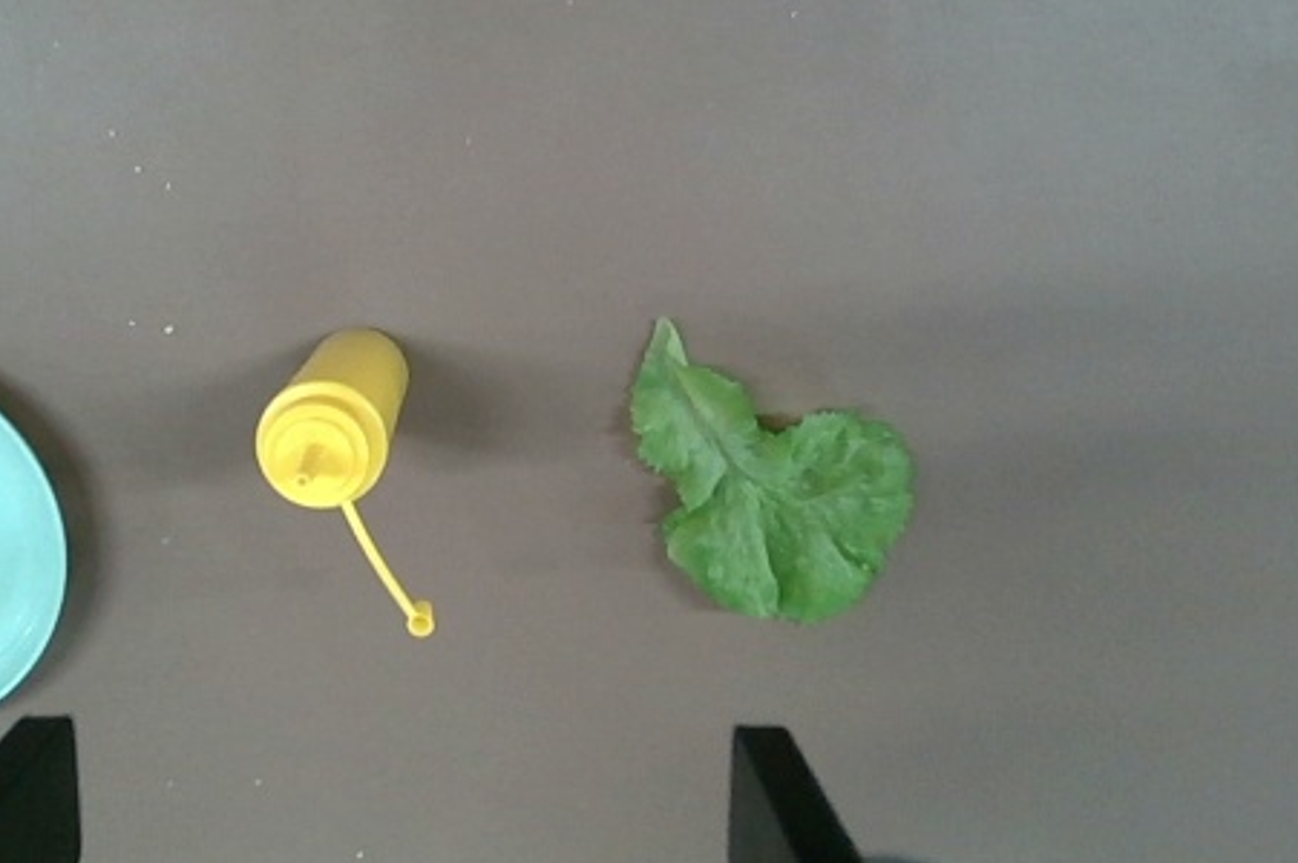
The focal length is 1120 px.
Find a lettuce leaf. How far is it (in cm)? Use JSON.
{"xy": [784, 527], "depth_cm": 54.7}
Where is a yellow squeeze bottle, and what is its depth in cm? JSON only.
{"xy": [323, 432], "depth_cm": 39.3}
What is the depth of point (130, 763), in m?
0.578
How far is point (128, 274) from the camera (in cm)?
52.9
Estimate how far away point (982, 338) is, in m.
0.539
